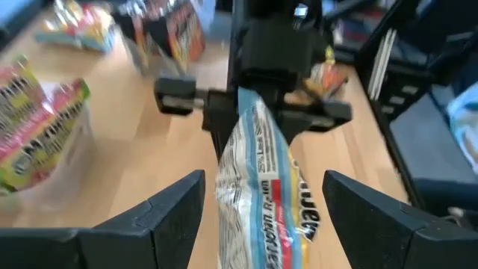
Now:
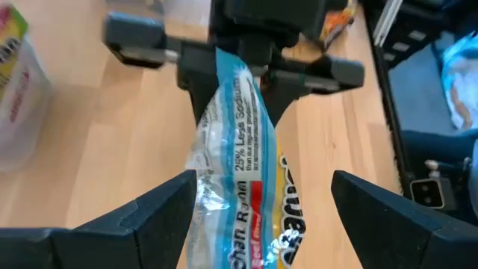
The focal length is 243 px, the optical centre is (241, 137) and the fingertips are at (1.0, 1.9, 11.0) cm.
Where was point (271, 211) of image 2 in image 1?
[290, 203]
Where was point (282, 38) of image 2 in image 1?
[284, 85]
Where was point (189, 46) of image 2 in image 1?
[213, 95]
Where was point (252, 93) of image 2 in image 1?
[267, 116]
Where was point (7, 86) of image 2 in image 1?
[68, 137]
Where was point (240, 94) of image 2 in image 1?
[257, 117]
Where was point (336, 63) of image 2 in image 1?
[327, 104]
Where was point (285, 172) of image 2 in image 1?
[297, 172]
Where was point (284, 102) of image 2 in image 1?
[291, 133]
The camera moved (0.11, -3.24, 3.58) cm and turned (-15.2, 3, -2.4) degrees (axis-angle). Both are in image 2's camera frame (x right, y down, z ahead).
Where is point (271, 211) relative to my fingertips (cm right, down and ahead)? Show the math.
Same point in image 1: (290, 203)
Lens distortion: small
With the camera's turn undone = (290, 203) rotated by (15.2, -3, 2.4) degrees = (274, 138)
Disparity in y = 138 - 211 = -73 px
Pixels from centre = 138 - 137 = 1 px
Depth = (focal length · move down - pixels from centre · move ahead) / disparity = (243 · (-3.24) - 1 · 3.58) / (-73) = (-787.32 - 3.58) / (-73) = -790.9 / (-73) = 10.8 cm
Right of the camera = (x - centre x) · depth / focal length = (271 - 241) · 10.8 / 243 = 1.3 cm
Down from the camera = (y - centre y) · depth / focal length = (211 - 137) · 10.8 / 243 = 3.3 cm
From the fingertips = (right, down, depth) - fingertips = (1.3, 3.3, 10.8) - (1.0, 1.9, 11.0) = (0.3, 1.4, -0.2) cm
Between the fingers? maybe
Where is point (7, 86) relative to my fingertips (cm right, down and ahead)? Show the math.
Same point in image 1: (68, 137)
Lens distortion: small
With the camera's turn undone = (68, 137) rotated by (15.2, -3, 2.4) degrees = (42, 61)
Disparity in x = 42 - 7 = 35 px
Pixels from centre = 42 - 241 = -199 px
Depth = (focal length · move right - pixels from centre · move ahead) / disparity = (243 · 0.11 - (-199) · 3.58) / 35 = (26.73 - (-712.42)) / 35 = 739.15 / 35 = 21.1 cm
Right of the camera ≈ -20.5 cm
Down from the camera ≈ -4.5 cm
From the fingertips = (right, down, depth) - fingertips = (-20.5, -4.5, 21.1) - (1.0, 1.9, 11.0) = (-21.5, -6.4, 10.1) cm
Between the fingers? no
